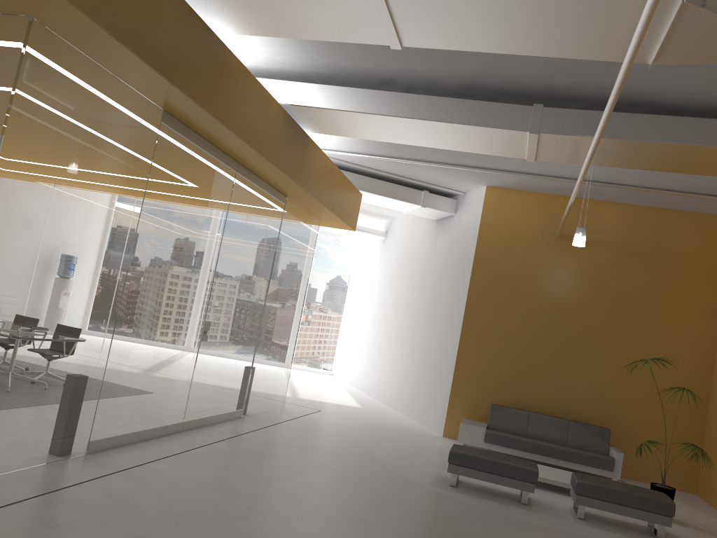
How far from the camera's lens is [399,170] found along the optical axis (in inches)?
444

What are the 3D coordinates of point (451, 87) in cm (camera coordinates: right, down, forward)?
(108, -209, 718)

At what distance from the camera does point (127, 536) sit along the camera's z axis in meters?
4.00

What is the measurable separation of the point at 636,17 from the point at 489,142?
3001mm

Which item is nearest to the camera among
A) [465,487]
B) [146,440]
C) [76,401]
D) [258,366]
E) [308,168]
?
[76,401]

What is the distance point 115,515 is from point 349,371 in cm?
1274

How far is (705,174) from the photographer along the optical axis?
281 inches

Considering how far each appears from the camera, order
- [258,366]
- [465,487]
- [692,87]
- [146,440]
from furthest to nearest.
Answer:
[258,366], [465,487], [146,440], [692,87]

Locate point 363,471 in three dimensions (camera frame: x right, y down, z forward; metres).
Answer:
(0.05, 2.30, 7.08)

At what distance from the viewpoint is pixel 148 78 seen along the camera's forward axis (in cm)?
514

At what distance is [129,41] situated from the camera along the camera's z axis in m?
4.57

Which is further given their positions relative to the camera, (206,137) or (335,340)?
(335,340)

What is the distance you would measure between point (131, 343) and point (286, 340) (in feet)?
14.0

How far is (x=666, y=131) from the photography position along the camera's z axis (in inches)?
252

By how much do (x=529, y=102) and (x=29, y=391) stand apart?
19.2 feet

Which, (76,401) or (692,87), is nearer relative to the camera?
(76,401)

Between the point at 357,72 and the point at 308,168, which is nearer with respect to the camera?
the point at 357,72

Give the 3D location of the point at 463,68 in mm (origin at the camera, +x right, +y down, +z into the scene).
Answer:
(1115, -2137, 6614)

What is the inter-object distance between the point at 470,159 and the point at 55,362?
22.3ft

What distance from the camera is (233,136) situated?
6424 millimetres

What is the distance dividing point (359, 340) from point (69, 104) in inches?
493

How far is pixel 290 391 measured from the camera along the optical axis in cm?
1300

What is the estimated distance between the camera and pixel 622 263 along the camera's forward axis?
34.3ft
